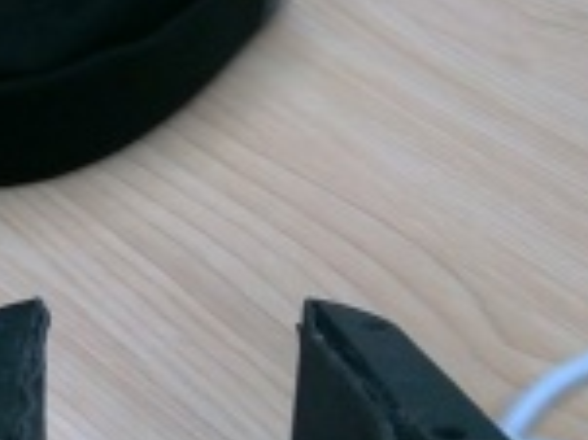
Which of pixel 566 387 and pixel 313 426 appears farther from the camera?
pixel 566 387

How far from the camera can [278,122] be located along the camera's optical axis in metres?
0.28

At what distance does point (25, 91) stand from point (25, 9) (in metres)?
0.02

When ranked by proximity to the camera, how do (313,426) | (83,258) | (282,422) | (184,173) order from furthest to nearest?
(184,173), (83,258), (282,422), (313,426)

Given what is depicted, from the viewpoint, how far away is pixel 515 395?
212mm

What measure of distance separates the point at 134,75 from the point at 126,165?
0.087ft

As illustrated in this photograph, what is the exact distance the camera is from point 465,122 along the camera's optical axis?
29.0 cm

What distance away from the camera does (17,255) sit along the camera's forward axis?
0.22 metres

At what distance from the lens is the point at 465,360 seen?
0.22 m

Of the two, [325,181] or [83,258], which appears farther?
[325,181]

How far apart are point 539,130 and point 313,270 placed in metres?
0.10

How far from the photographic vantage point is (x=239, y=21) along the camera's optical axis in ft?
0.93

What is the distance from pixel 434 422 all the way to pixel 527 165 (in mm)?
209

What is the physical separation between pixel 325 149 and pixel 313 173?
1.2 centimetres

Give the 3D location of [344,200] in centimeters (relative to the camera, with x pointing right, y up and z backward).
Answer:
(1.3, 0.5, -25.4)

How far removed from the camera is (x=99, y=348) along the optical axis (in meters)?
0.20

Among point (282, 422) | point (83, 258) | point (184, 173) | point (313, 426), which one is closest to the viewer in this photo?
point (313, 426)

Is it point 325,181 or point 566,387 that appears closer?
point 566,387

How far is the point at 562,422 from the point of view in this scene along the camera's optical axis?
8.16 inches

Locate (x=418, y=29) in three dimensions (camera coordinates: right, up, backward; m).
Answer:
(0.042, 0.067, -0.329)

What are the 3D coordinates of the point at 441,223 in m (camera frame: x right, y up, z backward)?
(0.040, -0.002, -0.253)

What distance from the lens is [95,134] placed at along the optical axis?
0.24m

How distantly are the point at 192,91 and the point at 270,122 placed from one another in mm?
26
